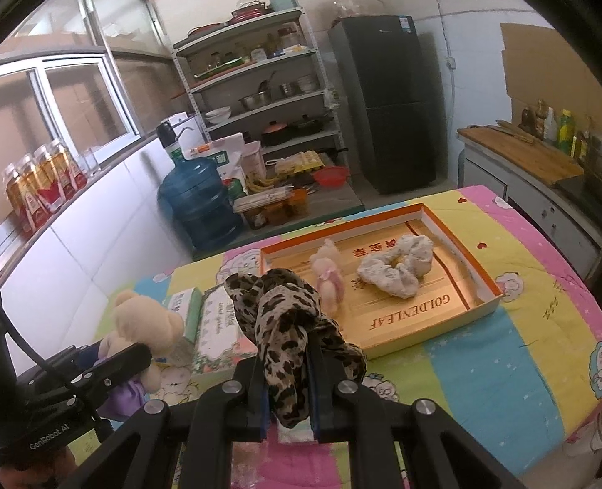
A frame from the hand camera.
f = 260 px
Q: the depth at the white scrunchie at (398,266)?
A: 31 centimeters.
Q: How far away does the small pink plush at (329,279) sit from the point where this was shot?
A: 30 centimeters.
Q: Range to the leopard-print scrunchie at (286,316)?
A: 9 centimeters.
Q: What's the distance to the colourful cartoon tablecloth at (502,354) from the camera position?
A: 21 centimeters.
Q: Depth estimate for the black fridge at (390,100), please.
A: 159 centimeters.
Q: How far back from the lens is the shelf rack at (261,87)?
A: 185 centimeters.
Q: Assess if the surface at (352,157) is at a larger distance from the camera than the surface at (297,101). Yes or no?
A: Yes.
